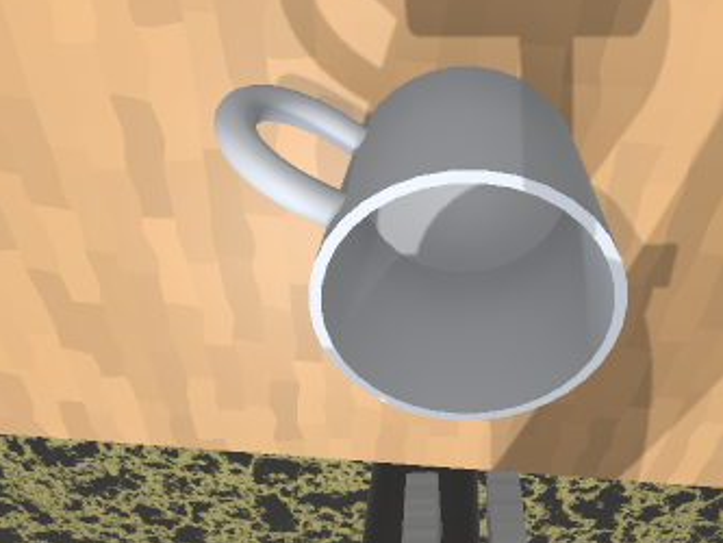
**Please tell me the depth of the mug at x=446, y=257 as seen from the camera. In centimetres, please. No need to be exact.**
Around 22 cm

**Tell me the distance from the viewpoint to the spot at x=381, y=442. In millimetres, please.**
Around 295 mm

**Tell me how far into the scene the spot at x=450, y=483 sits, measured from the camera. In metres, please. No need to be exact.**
Around 0.42 m

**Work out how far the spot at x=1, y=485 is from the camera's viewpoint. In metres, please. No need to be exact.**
Around 1.94 m

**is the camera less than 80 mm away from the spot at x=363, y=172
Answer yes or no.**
No

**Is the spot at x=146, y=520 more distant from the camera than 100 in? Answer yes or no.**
No

